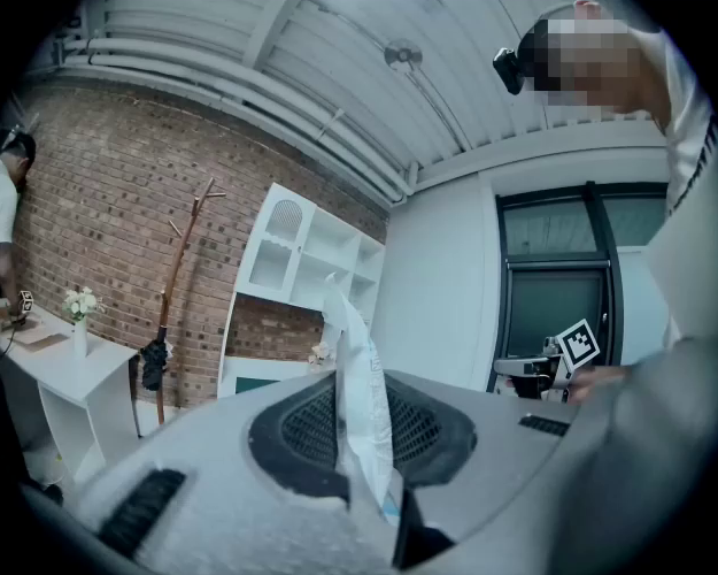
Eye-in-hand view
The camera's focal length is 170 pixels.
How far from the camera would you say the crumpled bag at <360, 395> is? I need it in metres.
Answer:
0.09
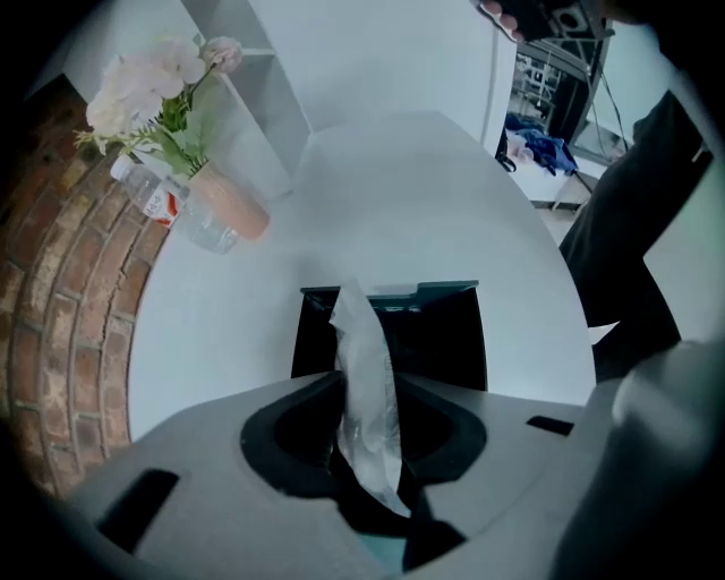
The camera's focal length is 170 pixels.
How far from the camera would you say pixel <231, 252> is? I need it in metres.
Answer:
0.23
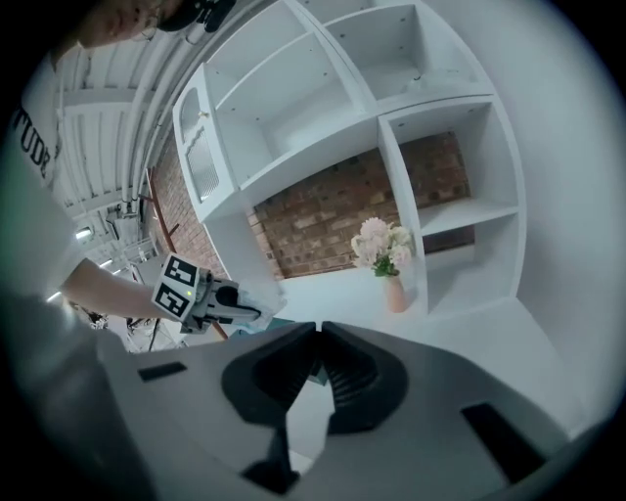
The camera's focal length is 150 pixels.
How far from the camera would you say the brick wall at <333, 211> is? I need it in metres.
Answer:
0.64
